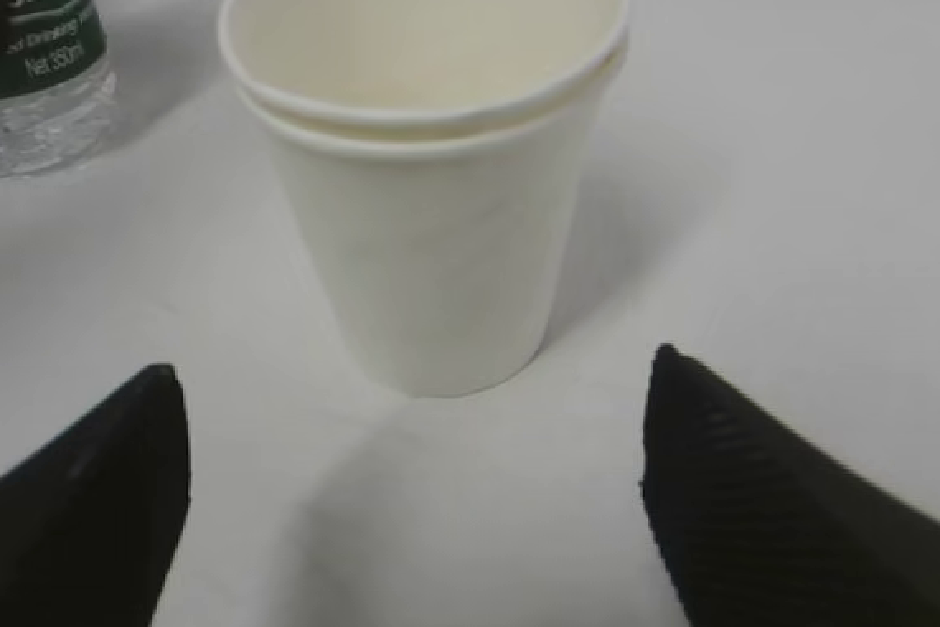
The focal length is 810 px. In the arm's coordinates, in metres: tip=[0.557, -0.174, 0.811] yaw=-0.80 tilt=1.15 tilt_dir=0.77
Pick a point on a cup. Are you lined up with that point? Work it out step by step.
Cup: pixel (429, 236)
Going straight down, the gripper lands at: (414, 549)
Error right in the image ~ 0.003 m
Error up in the image ~ 0.038 m
Image right, in the arm's axes = (cos(yaw), sin(yaw)) = (cos(-0.80), sin(-0.80)) = (0.697, -0.717)
Image up, in the arm's axes = (-sin(yaw), cos(yaw)) = (0.717, 0.697)
Move = error right * image right + error up * image up = 0.003 * (0.697, -0.717) + 0.038 * (0.717, 0.697) = (0.029, 0.024) m
Target = tip + move = (0.557, -0.174) + (0.029, 0.024) = (0.586, -0.150) m
Distance to move = sqrt(0.029**2 + 0.024**2) = 0.038 m
Lined up (within 0.02 m)? 0.038 >= 0.02, so no
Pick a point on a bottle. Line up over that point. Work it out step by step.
Bottle: pixel (15, 7)
Going straight down, the gripper lands at: (414, 549)
Error right in the image ~ -0.108 m
Error up in the image ~ 0.138 m
Image right, in the arm's axes = (cos(yaw), sin(yaw)) = (cos(-0.80), sin(-0.80)) = (0.697, -0.717)
Image up, in the arm's axes = (-sin(yaw), cos(yaw)) = (0.717, 0.697)
Move = error right * image right + error up * image up = -0.108 * (0.697, -0.717) + 0.138 * (0.717, 0.697) = (0.024, 0.174) m
Target = tip + move = (0.557, -0.174) + (0.024, 0.174) = (0.581, 0.000) m
Distance to move = sqrt(0.024**2 + 0.174**2) = 0.176 m
Lined up to begin with (within 0.02 m)? 0.176 >= 0.02, so no
